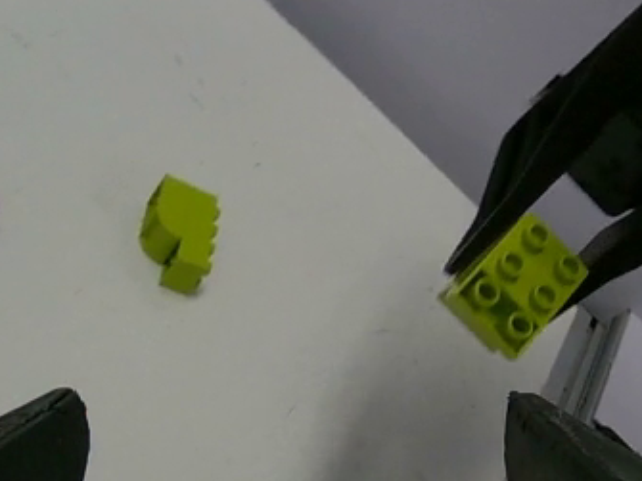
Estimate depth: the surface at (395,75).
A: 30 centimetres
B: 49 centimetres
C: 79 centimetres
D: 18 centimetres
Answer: C
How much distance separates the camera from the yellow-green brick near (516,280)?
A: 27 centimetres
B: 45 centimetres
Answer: A
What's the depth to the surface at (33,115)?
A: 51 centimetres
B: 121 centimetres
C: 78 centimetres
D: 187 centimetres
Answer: A
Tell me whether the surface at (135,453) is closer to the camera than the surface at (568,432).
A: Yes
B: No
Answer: B
